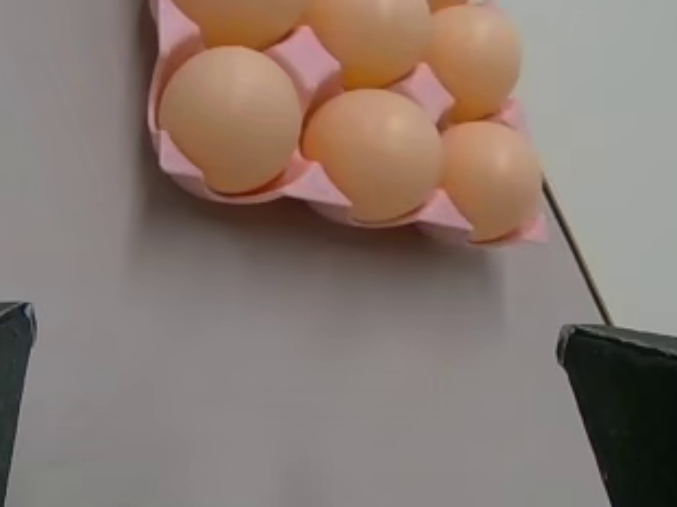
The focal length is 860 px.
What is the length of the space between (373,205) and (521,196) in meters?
0.05

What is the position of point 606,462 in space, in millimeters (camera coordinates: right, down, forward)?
(30, 23, 98)

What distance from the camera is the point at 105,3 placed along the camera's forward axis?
0.896ft

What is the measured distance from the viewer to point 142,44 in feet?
0.90

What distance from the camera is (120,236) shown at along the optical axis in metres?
0.23

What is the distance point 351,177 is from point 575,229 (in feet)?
0.41

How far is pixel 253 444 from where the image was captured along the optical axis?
0.701ft

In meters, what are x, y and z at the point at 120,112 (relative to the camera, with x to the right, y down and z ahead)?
(-0.065, -0.042, 0.253)

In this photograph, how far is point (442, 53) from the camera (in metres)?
0.28

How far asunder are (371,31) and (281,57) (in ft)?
0.10

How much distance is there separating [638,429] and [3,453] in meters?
0.07

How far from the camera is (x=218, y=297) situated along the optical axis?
23.6 centimetres

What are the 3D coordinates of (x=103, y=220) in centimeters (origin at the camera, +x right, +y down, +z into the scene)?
(-6.4, -0.9, 22.8)

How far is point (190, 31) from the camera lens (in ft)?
0.78

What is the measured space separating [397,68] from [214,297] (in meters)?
0.09

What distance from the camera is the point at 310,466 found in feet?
0.72

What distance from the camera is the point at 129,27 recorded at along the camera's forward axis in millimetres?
274
